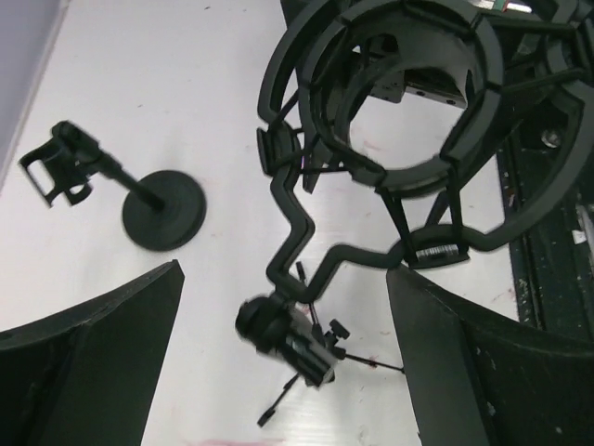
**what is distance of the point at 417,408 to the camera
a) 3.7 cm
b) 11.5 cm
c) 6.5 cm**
b

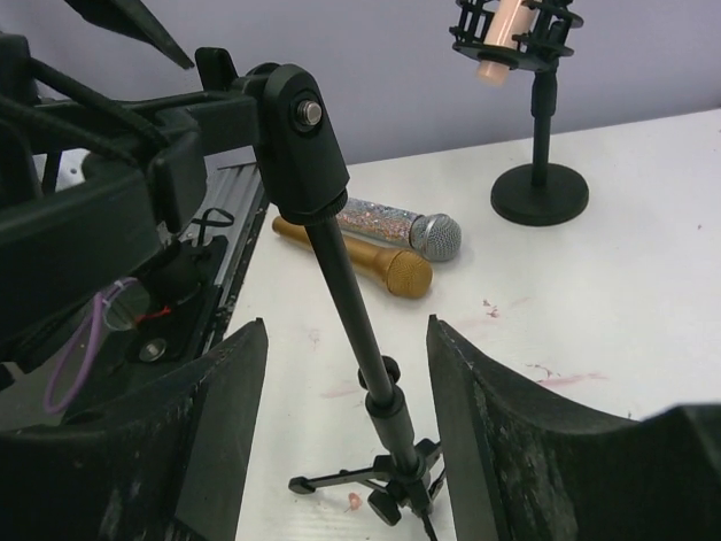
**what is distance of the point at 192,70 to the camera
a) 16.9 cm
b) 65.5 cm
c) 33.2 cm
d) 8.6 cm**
b

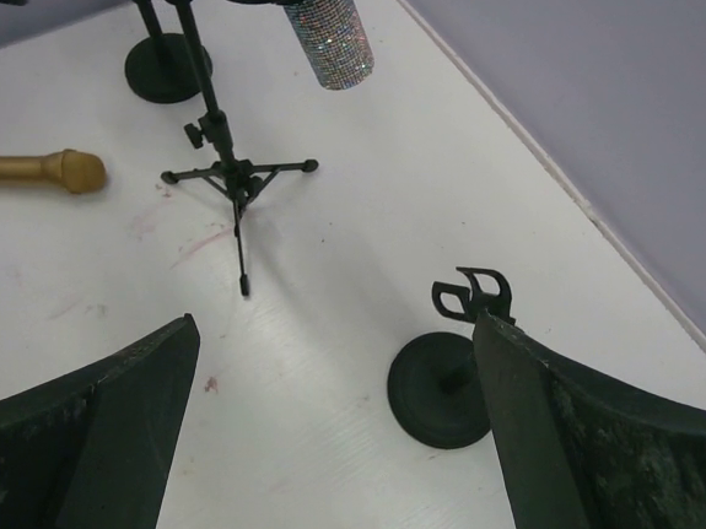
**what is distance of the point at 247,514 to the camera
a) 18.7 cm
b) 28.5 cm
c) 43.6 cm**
c

